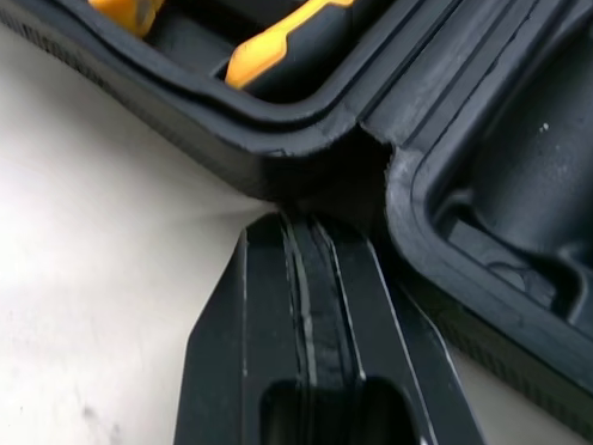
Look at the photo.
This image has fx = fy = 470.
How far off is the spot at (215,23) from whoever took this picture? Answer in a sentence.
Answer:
The distance from the camera to the spot at (215,23) is 10.8 centimetres.
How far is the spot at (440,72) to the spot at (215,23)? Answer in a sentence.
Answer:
distance from the spot at (440,72) to the spot at (215,23) is roughly 5.6 centimetres
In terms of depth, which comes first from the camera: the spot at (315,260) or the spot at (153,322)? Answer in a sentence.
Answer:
Weighing the spot at (315,260) against the spot at (153,322) for camera distance, the nearer is the spot at (315,260).
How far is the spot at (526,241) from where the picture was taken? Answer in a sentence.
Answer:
Along the camera's viewing axis, the spot at (526,241) is 9.5 centimetres out.
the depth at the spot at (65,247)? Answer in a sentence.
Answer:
Measured from the camera, the spot at (65,247) is 9.9 centimetres away.
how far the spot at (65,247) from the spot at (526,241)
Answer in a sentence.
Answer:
The vector from the spot at (65,247) to the spot at (526,241) has a length of 9.6 centimetres.
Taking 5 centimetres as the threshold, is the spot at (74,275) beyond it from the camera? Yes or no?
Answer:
yes
